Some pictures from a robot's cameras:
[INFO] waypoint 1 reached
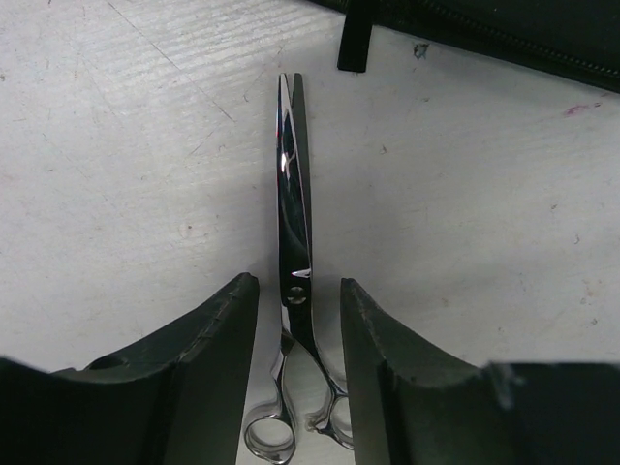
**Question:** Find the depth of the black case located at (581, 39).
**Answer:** about 4.5 inches

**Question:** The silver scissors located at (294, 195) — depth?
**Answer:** about 5.4 inches

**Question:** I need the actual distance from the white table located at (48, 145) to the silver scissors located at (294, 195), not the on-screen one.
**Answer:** about 3.2 inches

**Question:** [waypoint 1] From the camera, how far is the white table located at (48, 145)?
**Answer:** about 5.3 inches

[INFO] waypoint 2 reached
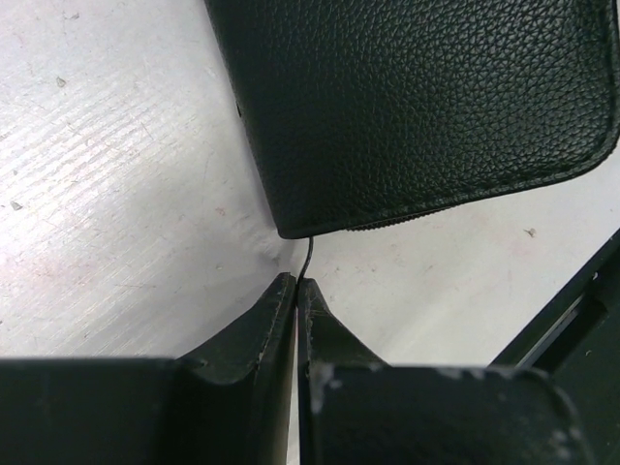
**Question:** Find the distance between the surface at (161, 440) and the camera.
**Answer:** about 1.4 inches

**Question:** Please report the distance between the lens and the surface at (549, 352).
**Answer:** about 8.5 inches

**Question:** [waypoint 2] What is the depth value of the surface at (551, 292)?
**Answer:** about 8.1 inches

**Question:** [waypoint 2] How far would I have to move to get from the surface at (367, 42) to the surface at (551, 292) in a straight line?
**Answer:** about 6.4 inches

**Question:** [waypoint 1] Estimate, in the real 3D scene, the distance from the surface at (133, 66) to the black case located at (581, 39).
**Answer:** about 5.1 inches

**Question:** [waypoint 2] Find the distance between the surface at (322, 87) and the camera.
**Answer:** about 4.7 inches

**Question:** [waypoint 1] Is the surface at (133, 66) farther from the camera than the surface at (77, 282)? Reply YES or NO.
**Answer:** NO

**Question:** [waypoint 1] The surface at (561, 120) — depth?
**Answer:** about 5.3 inches

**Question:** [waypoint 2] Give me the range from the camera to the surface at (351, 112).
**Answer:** about 4.7 inches

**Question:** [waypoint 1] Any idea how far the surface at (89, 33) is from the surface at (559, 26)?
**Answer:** about 5.3 inches

